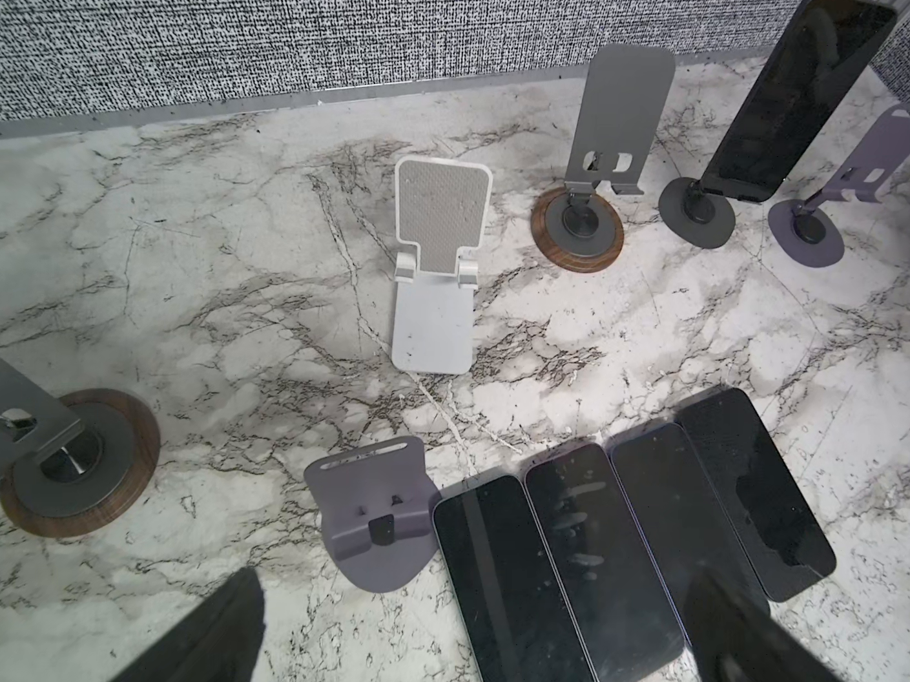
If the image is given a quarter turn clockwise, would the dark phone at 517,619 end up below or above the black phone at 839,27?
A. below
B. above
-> B. above
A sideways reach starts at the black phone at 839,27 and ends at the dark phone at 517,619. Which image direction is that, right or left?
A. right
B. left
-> B. left
